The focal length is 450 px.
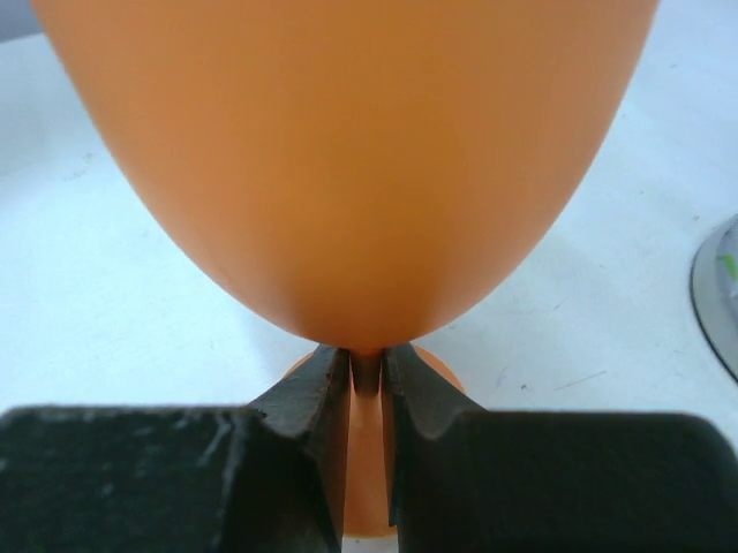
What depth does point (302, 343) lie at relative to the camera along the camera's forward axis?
19.8 cm

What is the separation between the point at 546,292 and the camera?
0.694ft

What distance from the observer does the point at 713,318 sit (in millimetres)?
194

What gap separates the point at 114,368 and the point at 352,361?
13.1 centimetres

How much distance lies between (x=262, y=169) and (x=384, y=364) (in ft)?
0.227

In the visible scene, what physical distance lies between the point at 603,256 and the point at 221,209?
21.2cm

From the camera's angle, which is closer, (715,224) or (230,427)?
(230,427)

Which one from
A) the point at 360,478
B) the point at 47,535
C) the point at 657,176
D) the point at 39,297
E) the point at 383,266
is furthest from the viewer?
the point at 657,176

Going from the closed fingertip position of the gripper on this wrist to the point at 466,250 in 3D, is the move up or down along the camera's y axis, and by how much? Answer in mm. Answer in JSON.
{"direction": "up", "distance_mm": 22}

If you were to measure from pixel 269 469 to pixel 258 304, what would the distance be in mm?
43

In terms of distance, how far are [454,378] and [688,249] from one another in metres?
0.144

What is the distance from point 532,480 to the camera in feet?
0.103

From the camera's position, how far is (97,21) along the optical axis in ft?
0.158

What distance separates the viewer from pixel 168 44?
0.047 meters

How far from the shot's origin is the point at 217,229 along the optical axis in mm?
66

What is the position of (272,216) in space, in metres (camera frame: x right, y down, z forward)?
(-0.013, -0.009, 0.061)

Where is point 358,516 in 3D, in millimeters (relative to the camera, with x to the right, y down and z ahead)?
(-4, 79, 148)

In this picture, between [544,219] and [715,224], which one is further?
[715,224]

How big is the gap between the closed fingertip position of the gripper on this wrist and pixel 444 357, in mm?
56

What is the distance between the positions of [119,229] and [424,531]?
0.797 feet

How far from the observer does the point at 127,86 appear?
53 mm

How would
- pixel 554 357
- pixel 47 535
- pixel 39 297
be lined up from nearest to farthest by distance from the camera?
pixel 47 535
pixel 554 357
pixel 39 297

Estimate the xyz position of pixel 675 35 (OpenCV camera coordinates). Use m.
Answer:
(0.251, -0.202, 0.366)

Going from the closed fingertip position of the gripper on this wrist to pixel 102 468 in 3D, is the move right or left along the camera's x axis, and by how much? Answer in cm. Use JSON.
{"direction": "left", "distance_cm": 1.8}

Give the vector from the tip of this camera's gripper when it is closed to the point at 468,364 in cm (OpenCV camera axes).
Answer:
(4.3, 1.8, 4.1)

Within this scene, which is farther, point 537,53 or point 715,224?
point 715,224

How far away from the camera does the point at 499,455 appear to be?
0.107 feet
